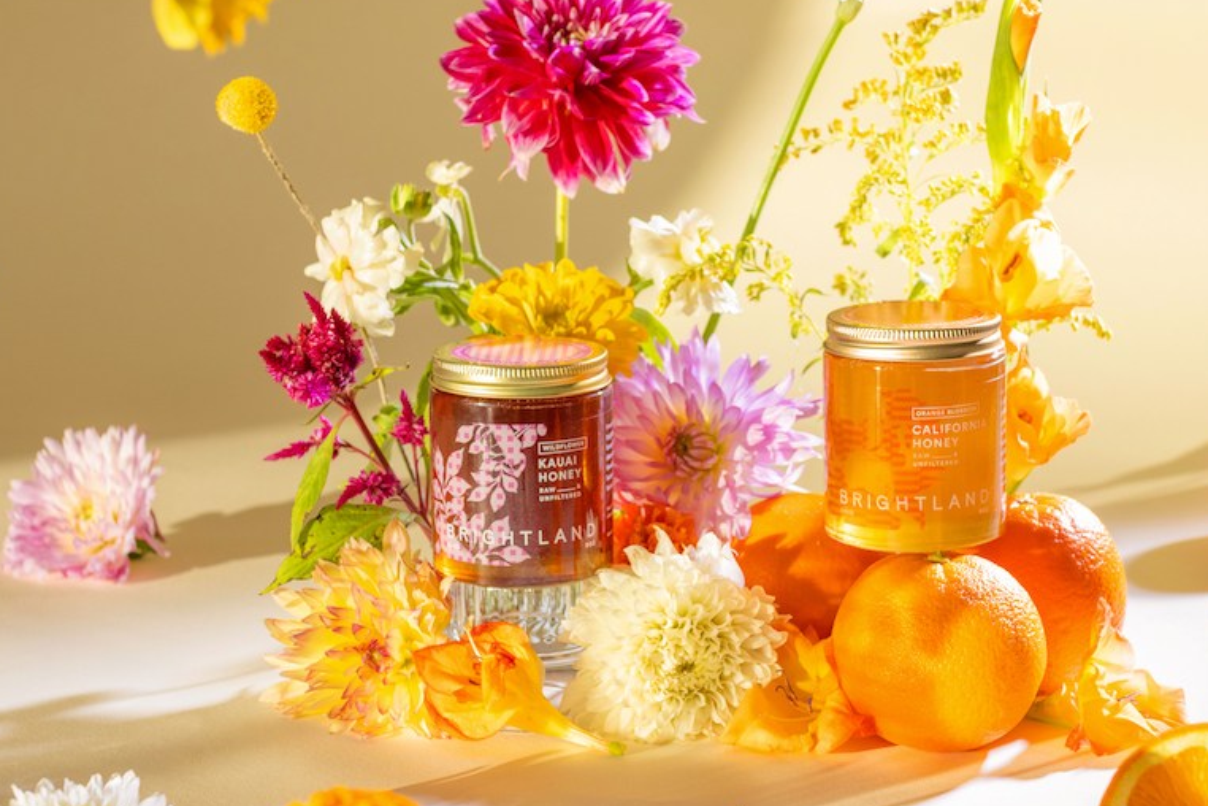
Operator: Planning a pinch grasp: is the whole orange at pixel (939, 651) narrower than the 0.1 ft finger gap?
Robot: No.
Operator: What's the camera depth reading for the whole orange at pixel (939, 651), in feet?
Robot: Approx. 4 ft.
